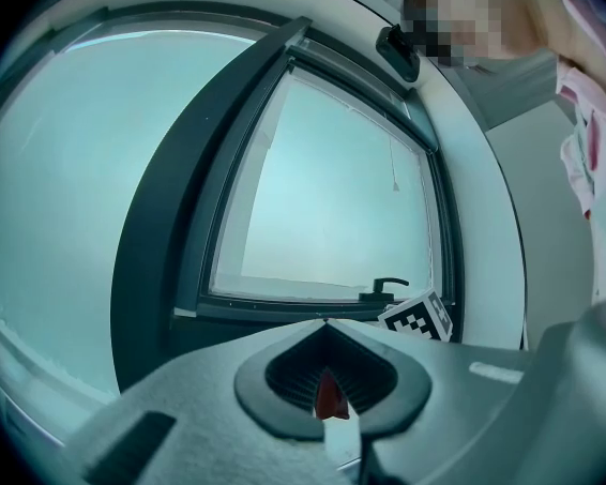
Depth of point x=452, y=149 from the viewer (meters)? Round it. 0.58 meters
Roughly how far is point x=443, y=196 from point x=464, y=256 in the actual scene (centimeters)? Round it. 29 centimeters
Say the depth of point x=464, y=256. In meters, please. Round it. 0.50 meters
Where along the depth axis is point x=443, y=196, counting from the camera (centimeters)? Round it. 57 centimeters
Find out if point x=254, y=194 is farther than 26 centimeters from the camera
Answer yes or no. yes
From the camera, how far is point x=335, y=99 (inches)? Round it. 20 inches
